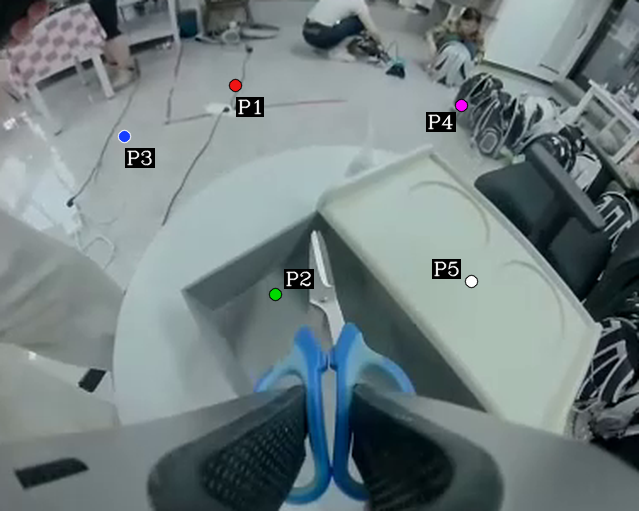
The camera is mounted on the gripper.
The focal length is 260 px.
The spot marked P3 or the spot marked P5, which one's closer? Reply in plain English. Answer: The spot marked P5 is in front.
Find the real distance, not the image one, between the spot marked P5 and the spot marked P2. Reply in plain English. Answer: Approximately 0.5 ft.
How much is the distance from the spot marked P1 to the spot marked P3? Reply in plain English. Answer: They're about 2.7 ft apart.
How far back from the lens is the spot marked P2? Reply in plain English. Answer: The depth is 0.7 ft.
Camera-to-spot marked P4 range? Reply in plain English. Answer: 5.1 ft, roughly.
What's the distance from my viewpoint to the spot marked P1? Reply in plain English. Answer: Roughly 5.2 ft from the viewpoint.
